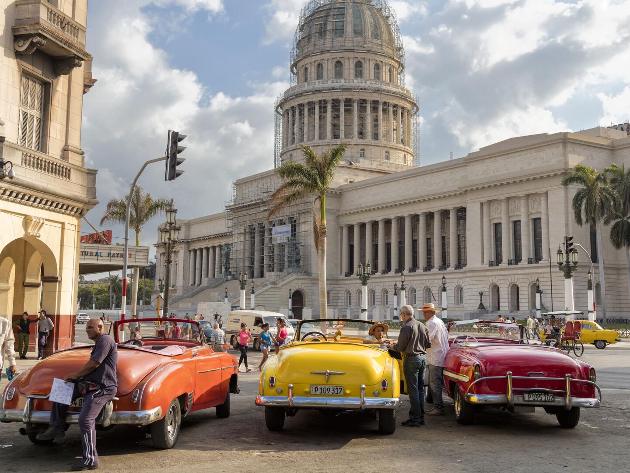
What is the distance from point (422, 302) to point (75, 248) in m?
53.0

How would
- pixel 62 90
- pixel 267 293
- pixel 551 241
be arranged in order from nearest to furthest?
pixel 62 90 → pixel 551 241 → pixel 267 293

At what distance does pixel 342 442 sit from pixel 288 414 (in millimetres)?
1663

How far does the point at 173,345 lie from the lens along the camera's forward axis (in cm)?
1025

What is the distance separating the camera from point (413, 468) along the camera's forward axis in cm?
767

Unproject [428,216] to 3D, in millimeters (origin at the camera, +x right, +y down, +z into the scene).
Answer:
(12351, -2204, 75525)

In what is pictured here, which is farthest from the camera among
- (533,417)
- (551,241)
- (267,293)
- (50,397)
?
(267,293)

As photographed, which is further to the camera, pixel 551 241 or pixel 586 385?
pixel 551 241

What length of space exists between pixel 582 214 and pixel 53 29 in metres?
47.3

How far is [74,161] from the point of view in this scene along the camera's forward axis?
875 inches

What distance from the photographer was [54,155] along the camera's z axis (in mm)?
21414

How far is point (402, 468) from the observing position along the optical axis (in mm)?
7654

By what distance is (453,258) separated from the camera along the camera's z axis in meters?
70.4

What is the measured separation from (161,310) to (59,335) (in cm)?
3197

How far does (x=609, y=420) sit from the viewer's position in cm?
1116

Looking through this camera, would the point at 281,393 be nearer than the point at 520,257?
Yes

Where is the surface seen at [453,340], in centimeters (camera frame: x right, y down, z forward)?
(258, 195, 1305)

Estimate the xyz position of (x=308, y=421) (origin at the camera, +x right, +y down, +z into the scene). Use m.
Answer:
(-0.11, 2.93, 10.98)

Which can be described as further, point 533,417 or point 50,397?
point 533,417

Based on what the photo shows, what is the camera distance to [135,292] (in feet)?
121

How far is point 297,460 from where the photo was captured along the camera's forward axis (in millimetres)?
8083

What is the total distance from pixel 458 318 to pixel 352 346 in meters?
55.2

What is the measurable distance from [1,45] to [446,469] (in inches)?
668
